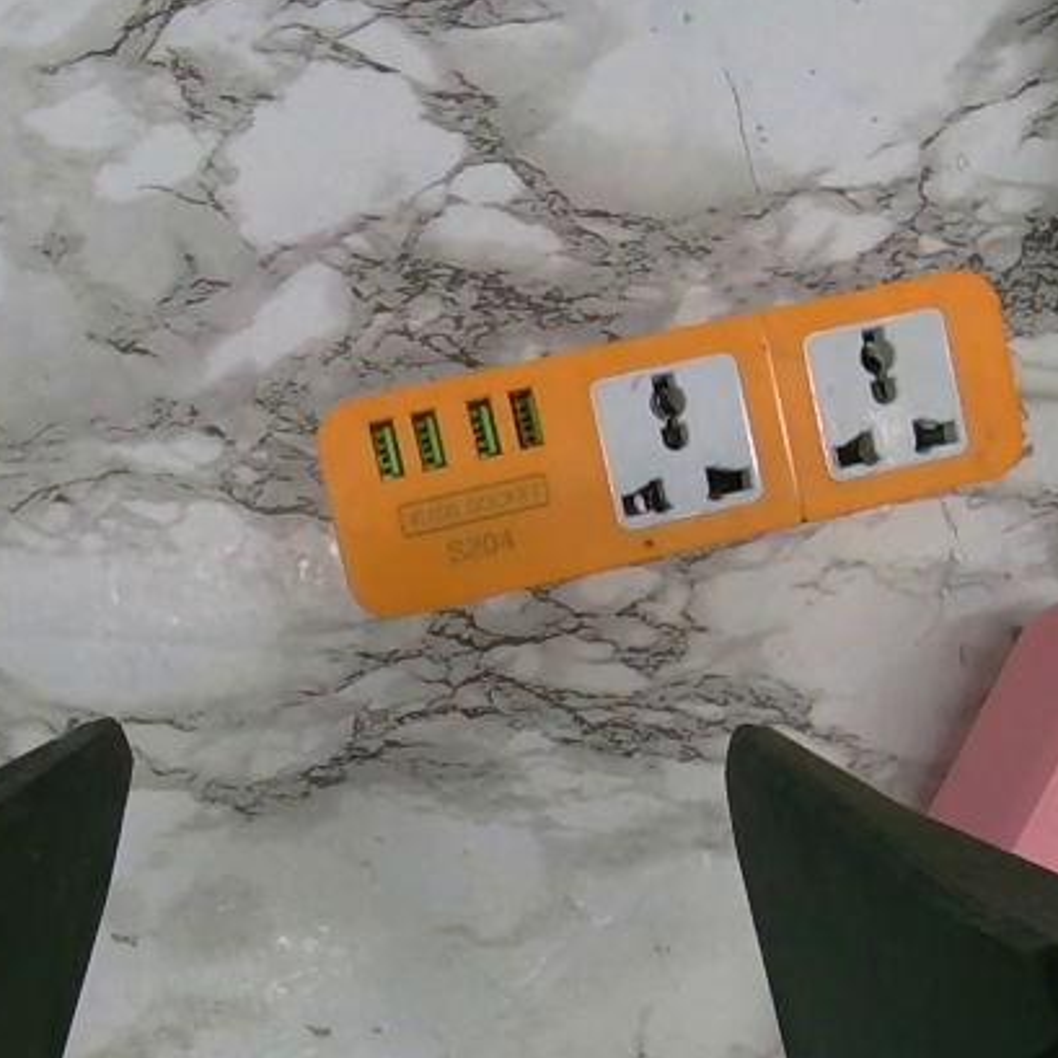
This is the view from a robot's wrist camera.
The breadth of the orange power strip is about 48 millimeters.
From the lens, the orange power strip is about 224 millimeters away.
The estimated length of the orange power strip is 158 millimeters.
